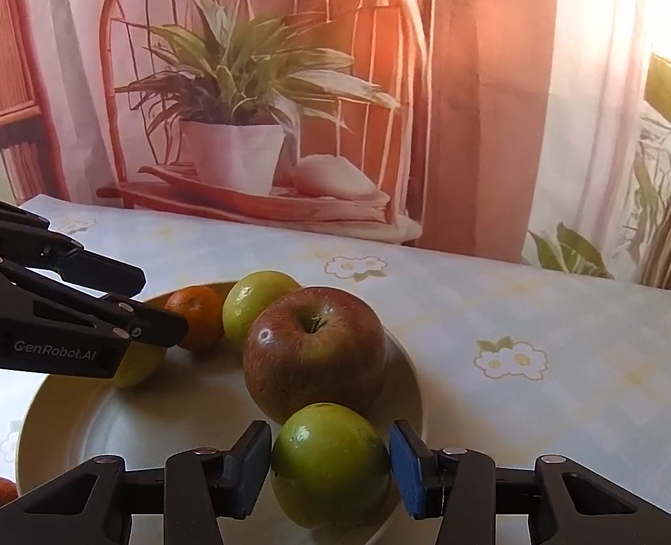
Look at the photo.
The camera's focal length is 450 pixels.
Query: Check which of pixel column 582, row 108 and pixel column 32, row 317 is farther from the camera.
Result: pixel column 582, row 108
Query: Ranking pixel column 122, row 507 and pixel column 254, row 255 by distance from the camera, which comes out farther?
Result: pixel column 254, row 255
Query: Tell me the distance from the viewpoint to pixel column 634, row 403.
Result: 21.2 cm
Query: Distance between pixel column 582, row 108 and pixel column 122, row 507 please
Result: 43.5 cm
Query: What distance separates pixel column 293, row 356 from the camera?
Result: 17.8 cm
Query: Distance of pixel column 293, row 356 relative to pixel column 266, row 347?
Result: 1.4 cm
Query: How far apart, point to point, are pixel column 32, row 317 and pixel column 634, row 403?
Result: 29.1 cm
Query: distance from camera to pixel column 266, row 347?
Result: 18.5 cm
